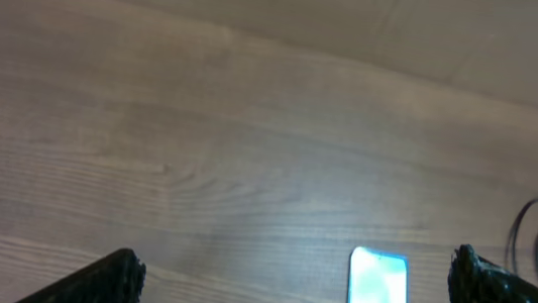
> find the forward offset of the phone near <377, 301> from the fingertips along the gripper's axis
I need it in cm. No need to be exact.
Estimated 21 cm.
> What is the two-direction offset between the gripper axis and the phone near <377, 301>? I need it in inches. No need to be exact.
You'd move 4 in to the right and 11 in down.
